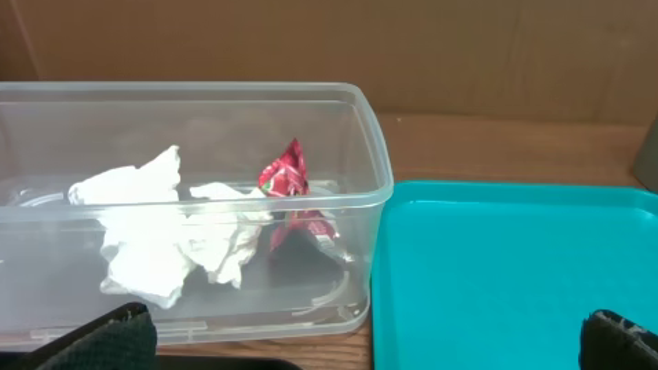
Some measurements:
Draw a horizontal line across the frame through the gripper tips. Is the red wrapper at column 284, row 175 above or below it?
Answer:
above
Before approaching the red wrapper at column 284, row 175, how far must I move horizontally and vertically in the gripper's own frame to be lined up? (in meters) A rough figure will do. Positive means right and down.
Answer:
[-0.08, 0.11]
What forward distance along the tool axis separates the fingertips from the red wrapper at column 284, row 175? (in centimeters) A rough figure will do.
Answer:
28
